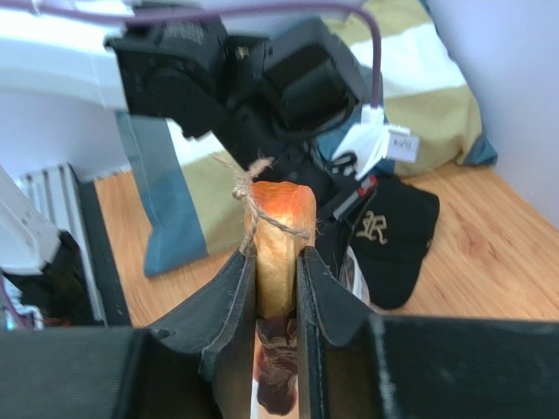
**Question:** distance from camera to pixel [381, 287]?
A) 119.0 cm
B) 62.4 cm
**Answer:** B

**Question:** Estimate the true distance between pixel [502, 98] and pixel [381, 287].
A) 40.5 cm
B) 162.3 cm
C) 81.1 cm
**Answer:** A

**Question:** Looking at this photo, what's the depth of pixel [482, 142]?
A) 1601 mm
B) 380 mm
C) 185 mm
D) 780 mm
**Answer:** D

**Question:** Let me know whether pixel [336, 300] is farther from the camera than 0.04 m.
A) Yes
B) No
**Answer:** A

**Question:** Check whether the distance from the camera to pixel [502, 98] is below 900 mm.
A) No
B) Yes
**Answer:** B

